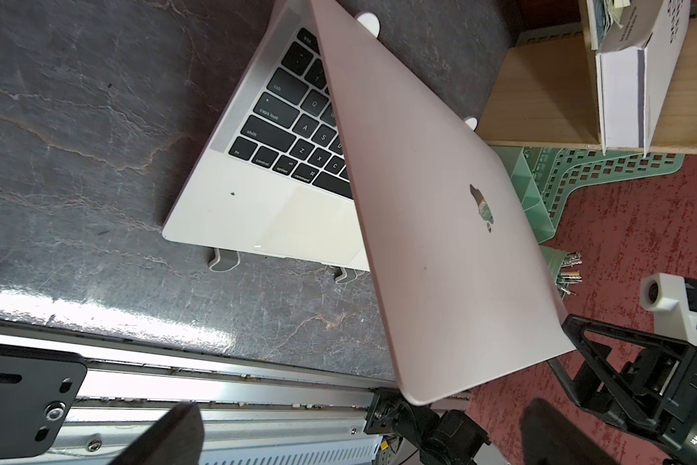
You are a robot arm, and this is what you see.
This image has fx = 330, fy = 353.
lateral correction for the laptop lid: 2 in to the right.
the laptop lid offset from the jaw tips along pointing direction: 3 in.
